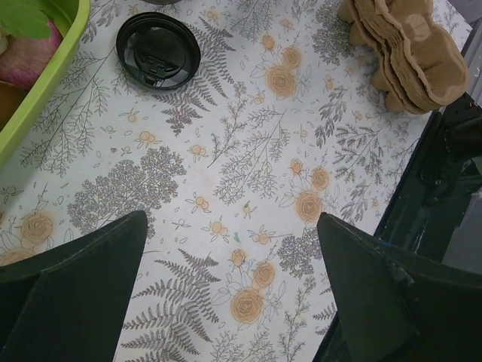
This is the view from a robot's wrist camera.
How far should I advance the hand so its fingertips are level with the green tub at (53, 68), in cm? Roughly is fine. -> about 14 cm
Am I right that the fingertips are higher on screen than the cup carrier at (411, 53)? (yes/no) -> no
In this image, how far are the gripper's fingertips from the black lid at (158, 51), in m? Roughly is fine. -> about 0.27 m
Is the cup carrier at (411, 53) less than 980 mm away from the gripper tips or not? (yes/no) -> yes
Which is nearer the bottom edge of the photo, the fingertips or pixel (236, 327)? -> pixel (236, 327)
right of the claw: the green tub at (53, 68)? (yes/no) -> no
